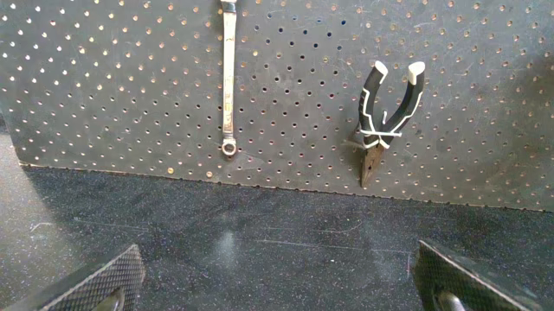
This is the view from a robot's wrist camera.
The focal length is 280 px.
<question>What's the distance between the gripper's fingertips and the pegboard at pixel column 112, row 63? Use a full sentence.</question>
<answer>The Euclidean distance from the gripper fingertips to the pegboard is 31.7 centimeters.</answer>
<question>Which way, and how far, should the hand shift sideways to be centered on the slim silver wrench? Use a full sentence.</question>
<answer>The horizontal offset in the image from the tool tip to the slim silver wrench is 7.0 centimeters left.</answer>
<question>Can you tell how far the slim silver wrench is from the camera? Use a full sentence.</question>
<answer>The camera is separated from the slim silver wrench by 35.4 centimeters.</answer>
